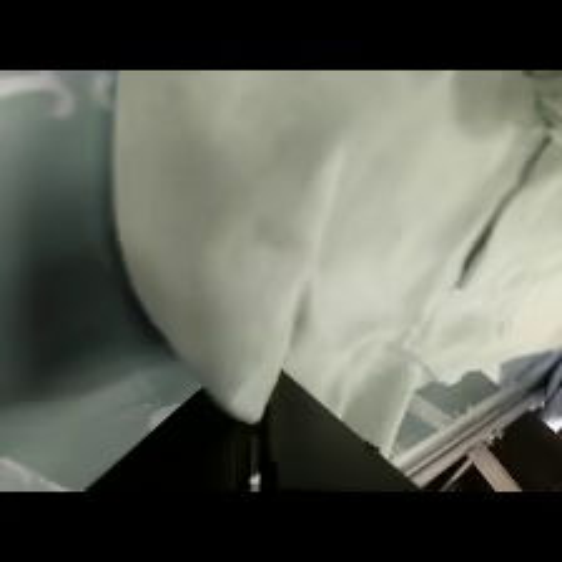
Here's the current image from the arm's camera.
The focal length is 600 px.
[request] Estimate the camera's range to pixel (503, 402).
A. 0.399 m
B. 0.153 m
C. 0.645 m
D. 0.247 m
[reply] C
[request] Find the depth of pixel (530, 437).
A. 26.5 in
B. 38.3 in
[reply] A
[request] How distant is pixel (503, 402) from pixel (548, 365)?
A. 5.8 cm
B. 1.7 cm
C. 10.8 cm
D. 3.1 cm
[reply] C
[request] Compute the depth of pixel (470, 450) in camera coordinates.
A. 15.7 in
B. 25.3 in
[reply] B
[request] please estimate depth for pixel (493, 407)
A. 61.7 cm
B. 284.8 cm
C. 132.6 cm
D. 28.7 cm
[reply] A
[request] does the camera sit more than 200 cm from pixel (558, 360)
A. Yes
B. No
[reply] B
